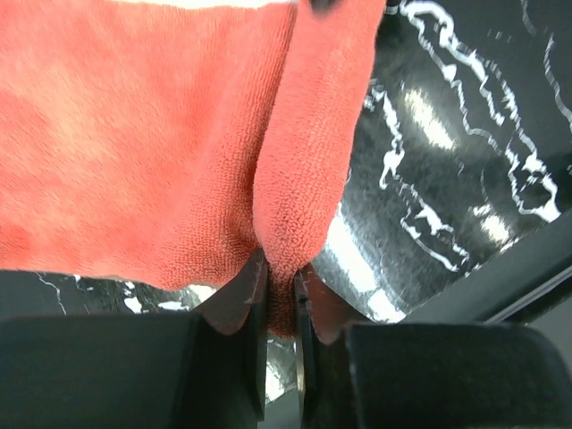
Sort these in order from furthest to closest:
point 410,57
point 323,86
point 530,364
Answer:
point 410,57, point 323,86, point 530,364

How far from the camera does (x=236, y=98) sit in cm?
15.4

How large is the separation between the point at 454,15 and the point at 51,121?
0.697 ft

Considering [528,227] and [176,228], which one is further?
[528,227]

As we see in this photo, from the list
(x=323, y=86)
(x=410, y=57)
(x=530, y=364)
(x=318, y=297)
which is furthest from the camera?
(x=410, y=57)

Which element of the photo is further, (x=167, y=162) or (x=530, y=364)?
(x=167, y=162)

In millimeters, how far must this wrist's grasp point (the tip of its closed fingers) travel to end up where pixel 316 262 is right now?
47

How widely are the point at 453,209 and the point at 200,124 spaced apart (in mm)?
142

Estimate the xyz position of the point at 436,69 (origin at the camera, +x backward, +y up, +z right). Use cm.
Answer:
(-18.7, 8.0, 8.1)

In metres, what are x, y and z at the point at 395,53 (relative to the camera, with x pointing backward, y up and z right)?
(-0.185, 0.088, 0.058)

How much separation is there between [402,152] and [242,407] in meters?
0.16

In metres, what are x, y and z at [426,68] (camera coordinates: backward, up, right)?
(-0.186, 0.081, 0.075)

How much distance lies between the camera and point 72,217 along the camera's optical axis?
0.537ft

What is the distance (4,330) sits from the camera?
0.108ft

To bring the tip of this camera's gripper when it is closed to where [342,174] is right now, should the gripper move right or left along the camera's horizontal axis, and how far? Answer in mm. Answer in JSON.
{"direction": "right", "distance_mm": 22}

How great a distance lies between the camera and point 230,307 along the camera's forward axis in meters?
0.09

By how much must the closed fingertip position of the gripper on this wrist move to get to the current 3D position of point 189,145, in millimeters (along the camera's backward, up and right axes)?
(-16, 54, -45)

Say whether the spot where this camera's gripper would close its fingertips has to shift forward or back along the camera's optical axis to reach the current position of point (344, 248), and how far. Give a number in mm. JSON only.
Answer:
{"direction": "forward", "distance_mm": 43}

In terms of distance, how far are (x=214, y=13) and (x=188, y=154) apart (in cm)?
7.1

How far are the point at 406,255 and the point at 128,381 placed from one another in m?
0.18

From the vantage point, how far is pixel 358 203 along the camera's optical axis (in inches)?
7.49

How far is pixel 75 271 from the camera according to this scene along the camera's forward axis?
0.555 feet

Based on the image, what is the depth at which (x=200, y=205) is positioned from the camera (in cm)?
14.8

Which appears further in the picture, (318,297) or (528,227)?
(528,227)

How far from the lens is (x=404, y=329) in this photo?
3.3cm

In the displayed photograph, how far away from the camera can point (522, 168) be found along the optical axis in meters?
0.19

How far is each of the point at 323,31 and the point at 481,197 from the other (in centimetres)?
12.9
